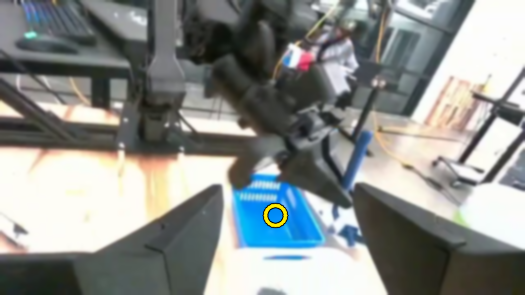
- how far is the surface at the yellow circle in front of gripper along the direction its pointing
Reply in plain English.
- Something like 11.6 inches.
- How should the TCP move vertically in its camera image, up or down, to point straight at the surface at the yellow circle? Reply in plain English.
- Head down to aim at the surface at the yellow circle.
